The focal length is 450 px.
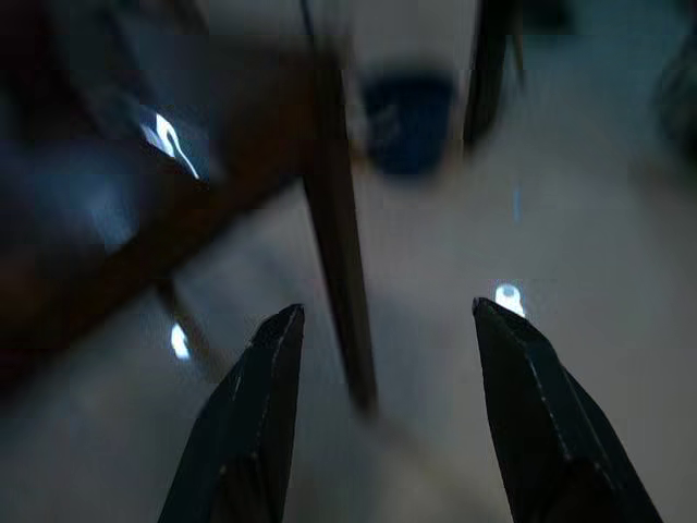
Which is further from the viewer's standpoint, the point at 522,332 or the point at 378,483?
the point at 378,483

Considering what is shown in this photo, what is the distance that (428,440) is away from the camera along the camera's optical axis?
2.730 ft

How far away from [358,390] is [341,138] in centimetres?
52.8

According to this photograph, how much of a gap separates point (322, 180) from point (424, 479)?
0.61 m

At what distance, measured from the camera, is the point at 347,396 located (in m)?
0.90

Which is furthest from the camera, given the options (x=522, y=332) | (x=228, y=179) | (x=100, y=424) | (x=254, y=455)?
(x=100, y=424)

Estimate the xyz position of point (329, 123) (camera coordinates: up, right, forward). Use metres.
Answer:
(0.127, -0.021, 0.408)

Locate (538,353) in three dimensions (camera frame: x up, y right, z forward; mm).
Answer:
(-17, 35, 84)

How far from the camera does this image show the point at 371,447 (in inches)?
32.92

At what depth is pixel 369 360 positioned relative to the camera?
77.0 cm

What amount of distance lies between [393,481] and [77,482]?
601 mm

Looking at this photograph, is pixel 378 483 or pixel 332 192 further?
pixel 378 483

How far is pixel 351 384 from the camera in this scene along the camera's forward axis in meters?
0.81

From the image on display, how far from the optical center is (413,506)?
77.9 cm

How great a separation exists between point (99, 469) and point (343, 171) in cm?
79.4

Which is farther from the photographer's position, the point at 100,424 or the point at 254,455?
the point at 100,424

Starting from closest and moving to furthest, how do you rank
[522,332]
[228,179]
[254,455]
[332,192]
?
[254,455] → [522,332] → [228,179] → [332,192]

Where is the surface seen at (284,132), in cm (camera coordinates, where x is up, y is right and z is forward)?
(10.9, -5.6, 37.2)

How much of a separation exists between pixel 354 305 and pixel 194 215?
13.53 inches

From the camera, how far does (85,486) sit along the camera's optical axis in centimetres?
84.3

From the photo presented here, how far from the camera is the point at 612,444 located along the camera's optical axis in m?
0.07

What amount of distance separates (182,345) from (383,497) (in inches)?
21.98

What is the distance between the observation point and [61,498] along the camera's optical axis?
2.734 ft
